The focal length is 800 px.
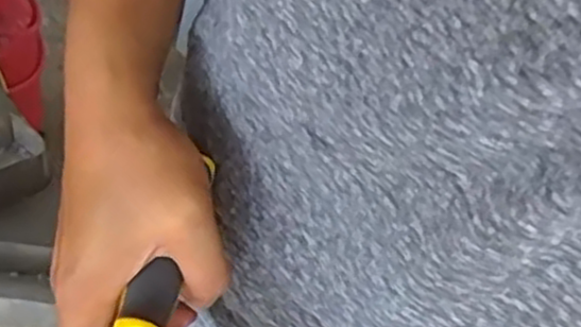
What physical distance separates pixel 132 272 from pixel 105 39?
0.108m

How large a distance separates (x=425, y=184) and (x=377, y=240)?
0.038 metres

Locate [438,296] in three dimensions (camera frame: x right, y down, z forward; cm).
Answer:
(4.9, 4.5, 28.2)

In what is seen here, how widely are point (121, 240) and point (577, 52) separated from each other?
199 millimetres

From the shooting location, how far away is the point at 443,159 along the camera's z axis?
0.255m

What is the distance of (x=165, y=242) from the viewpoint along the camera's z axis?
0.332m

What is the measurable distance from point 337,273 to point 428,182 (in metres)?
0.085

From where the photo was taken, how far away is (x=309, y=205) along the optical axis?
34.1cm

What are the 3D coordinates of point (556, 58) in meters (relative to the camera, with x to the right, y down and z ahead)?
(0.061, -0.024, 0.205)

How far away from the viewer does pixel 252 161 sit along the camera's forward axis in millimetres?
366

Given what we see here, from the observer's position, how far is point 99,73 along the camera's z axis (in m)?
0.359

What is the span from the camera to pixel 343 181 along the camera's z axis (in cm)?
30.6

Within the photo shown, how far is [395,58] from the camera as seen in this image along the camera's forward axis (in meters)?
0.254

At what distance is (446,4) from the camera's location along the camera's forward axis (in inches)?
9.19

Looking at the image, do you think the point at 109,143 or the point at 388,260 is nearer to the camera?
the point at 388,260

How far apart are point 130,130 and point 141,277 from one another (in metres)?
0.064

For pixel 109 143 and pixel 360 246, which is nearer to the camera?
pixel 360 246

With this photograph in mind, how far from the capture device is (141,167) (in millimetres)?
338

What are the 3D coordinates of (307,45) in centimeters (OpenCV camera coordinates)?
(0.5, -4.1, 29.0)

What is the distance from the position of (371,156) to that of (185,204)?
87 millimetres
